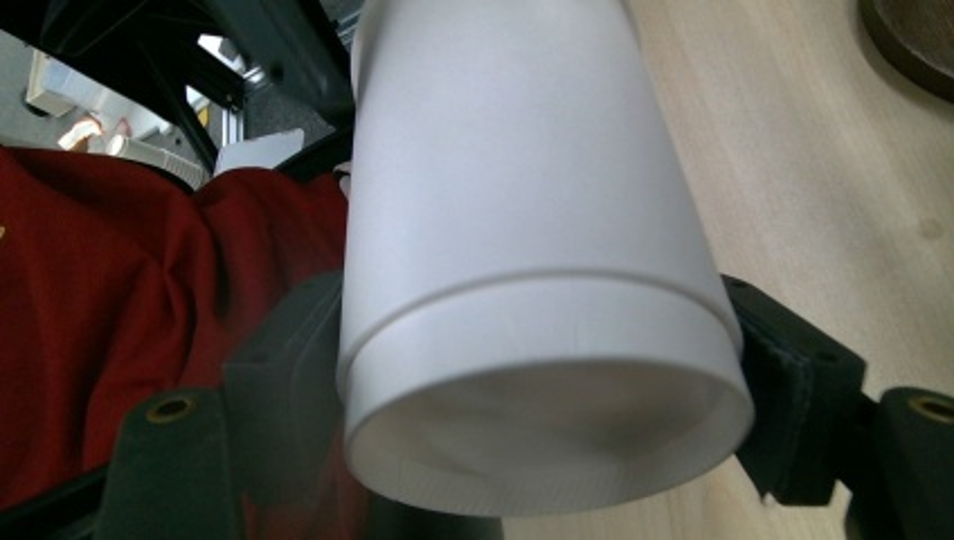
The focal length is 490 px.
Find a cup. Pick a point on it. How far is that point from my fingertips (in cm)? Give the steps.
Where the fingertips would meet: pixel (514, 298), depth ≈ 11.2 cm
Cup: pixel (529, 226), depth ≈ 6.2 cm
Ahead = object depth − fingertip depth = 6.2 − 11.2 = -5.0 cm
Right of the fingertips ≈ -0.2 cm
Down from the fingertips ≈ -1.2 cm
Distance = √(ahead² + right² + down²) = √((-5.0)² + (-0.2)² + (-1.2)²) = 5.1 cm
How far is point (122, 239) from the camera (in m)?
0.29
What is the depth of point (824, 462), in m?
0.07
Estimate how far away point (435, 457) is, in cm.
8.1
